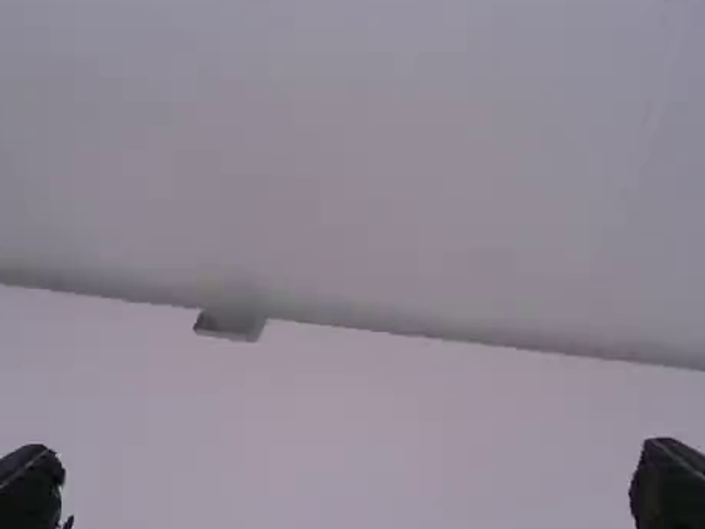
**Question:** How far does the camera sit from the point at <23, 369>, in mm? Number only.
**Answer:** 532

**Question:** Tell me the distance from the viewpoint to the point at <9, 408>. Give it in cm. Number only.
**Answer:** 50.0

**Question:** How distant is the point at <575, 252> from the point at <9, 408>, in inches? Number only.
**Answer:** 19.1

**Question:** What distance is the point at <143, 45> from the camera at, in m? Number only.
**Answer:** 0.449

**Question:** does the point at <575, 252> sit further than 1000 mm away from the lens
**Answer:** No.

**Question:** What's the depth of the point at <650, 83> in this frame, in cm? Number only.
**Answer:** 39.5

